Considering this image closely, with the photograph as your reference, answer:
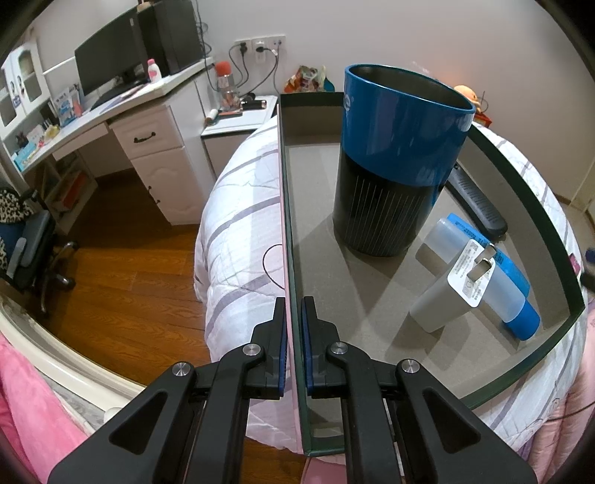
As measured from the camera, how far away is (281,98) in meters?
0.205

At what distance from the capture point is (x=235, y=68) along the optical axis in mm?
879

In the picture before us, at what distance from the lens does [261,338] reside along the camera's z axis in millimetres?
84

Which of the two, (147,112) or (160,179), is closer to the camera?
(147,112)

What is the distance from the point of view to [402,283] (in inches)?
5.57

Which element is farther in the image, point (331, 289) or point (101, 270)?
point (101, 270)

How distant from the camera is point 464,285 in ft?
0.283

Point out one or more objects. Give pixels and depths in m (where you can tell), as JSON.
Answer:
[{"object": "blue-and-black cup", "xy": [398, 159], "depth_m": 0.087}, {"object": "black remote", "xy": [475, 201], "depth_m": 0.169}, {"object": "white charger", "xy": [450, 290], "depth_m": 0.089}, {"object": "white desk", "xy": [148, 141], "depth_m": 0.685}, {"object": "shallow box", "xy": [284, 194]}, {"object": "office chair", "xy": [33, 253]}]

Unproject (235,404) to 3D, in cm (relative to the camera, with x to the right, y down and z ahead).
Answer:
(-1.6, 4.5, 5.1)

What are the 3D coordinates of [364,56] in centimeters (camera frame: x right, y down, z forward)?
(35.3, -90.6, 78.5)

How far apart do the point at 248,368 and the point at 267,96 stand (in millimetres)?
1237

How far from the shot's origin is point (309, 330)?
0.086 meters

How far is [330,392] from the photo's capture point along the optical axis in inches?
2.52

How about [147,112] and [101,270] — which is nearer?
[147,112]

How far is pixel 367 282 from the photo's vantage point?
14.5cm

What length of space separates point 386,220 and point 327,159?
0.124 meters

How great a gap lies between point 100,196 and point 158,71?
135.7cm

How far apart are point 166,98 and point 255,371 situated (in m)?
0.852
